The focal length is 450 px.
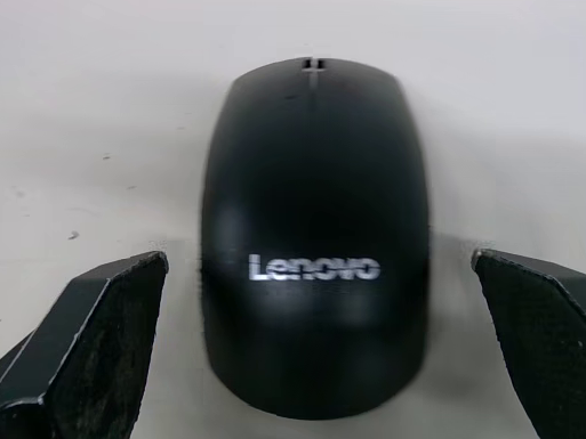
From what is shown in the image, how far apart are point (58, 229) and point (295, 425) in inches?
3.31

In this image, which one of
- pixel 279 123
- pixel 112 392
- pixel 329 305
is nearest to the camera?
pixel 112 392

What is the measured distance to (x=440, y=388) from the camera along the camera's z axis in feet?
0.321

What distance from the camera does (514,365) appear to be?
0.085 meters

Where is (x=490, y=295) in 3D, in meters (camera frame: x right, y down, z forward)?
(0.042, 0.016, 0.098)

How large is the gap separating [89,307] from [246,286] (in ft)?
0.113

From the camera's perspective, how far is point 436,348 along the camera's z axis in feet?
0.340

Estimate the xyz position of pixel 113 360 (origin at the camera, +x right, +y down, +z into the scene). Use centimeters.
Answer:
(-2.8, 2.2, 6.8)

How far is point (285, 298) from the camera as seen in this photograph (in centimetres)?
8.9

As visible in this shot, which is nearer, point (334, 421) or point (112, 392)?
point (112, 392)

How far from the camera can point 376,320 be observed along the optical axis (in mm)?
90

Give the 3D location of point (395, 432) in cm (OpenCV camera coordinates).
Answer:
(2.2, 4.5, 9.4)

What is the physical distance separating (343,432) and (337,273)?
36mm

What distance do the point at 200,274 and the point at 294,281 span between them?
0.025 metres

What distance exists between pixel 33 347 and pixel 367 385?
2.42 inches

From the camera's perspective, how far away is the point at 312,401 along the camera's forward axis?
0.088 m

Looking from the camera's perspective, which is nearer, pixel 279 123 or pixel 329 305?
pixel 329 305

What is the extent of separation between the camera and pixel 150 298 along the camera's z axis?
92 mm

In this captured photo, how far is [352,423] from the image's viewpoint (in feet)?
0.315

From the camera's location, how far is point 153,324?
0.092 meters

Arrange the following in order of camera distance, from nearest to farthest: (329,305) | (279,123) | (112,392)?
(112,392) < (329,305) < (279,123)

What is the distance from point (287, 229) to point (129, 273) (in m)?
0.032

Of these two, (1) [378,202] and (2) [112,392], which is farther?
(1) [378,202]
